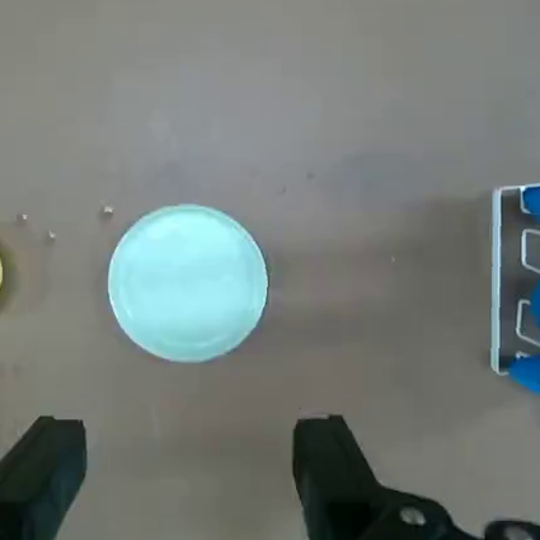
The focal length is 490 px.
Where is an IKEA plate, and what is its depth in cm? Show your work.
Location: (187, 282)
Edge pixels: (108, 283), (267, 283)
Apparent size = 267 - 108 = 159 px
Real size ≈ 18.5 cm
Depth = focal length · real size / apparent size = 490 · 18.5 / 159 = 57.0 cm
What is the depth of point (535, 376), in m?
0.525
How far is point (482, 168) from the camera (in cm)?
56.7
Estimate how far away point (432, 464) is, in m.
0.627
